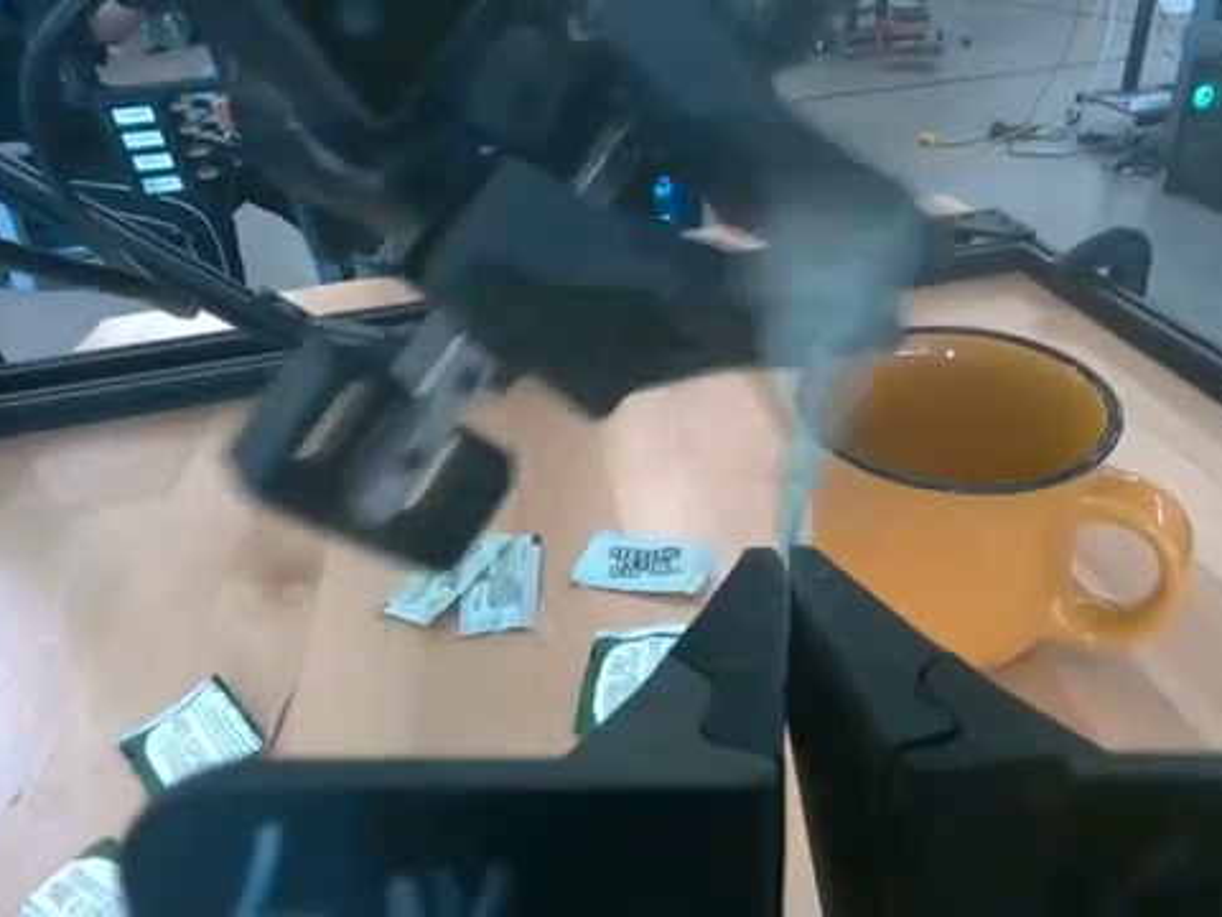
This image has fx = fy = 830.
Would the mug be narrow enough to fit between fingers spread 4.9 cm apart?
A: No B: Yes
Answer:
A
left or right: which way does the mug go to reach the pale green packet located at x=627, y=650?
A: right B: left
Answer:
B
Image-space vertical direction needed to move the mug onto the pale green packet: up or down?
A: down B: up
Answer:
A
